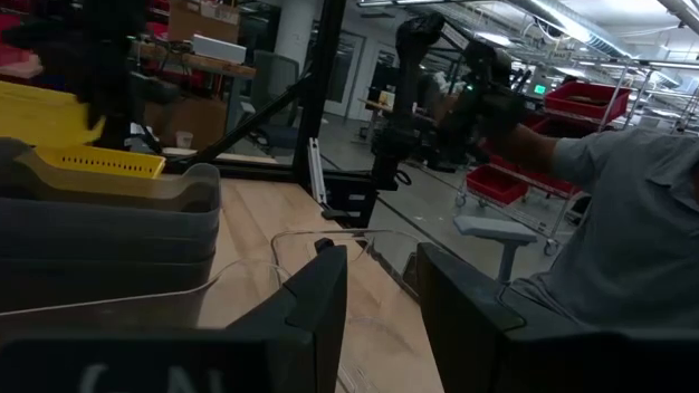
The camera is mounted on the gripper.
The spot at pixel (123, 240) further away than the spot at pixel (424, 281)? Yes
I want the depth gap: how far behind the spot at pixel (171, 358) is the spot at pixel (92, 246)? ~23.0 centimeters
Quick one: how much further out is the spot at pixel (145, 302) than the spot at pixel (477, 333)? ~22.9 centimeters
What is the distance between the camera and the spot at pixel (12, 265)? ~25.2 centimeters
